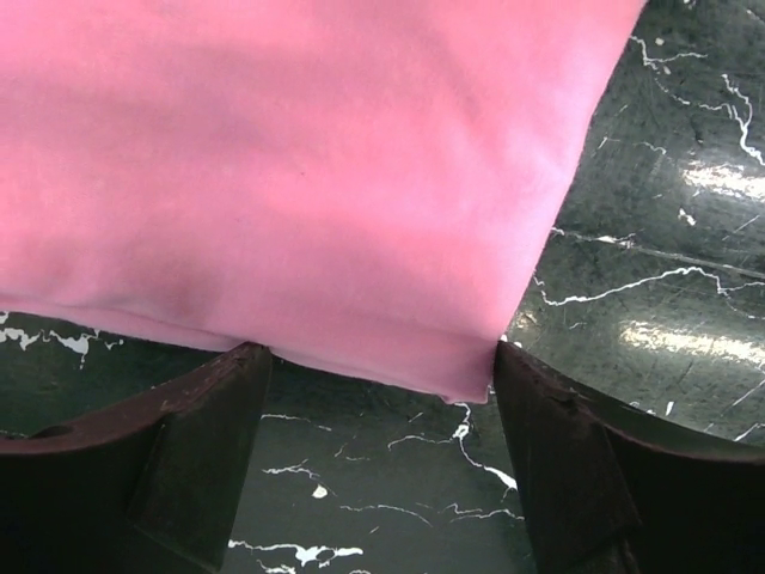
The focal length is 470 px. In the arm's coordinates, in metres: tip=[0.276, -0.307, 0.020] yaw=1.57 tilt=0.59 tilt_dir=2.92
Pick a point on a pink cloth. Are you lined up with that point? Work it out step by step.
Pink cloth: at (328, 182)
Where the gripper would land: (378, 351)
Gap right in the image ≈ -0.015 m
Gap up in the image ≈ 0.053 m
Image right, in the arm's axes = (cos(yaw), sin(yaw)) = (cos(1.57), sin(1.57)) = (0.001, 1.000)
Image up, in the arm's axes = (-sin(yaw), cos(yaw)) = (-1.000, 0.001)
Move = gap right * image right + gap up * image up = -0.015 * (0.001, 1.000) + 0.053 * (-1.000, 0.001) = (-0.053, -0.015) m
Goal = tip + move = (0.276, -0.307) + (-0.053, -0.015) = (0.223, -0.322) m
Length of the move = sqrt((-0.053)^2 + (-0.015)^2) = 0.055 m
Lined up (within 0.02 m)? 0.055 >= 0.02, so no
